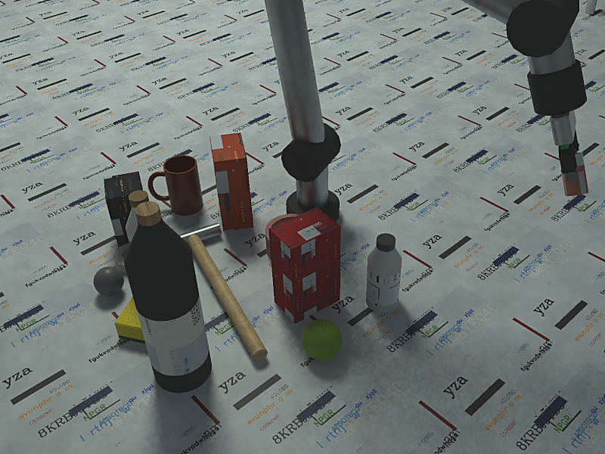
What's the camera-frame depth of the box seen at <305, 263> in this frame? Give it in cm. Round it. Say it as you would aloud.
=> one hundred one centimetres
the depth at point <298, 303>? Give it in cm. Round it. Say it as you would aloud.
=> one hundred five centimetres
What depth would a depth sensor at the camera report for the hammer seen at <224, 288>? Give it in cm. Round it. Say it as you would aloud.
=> one hundred eleven centimetres
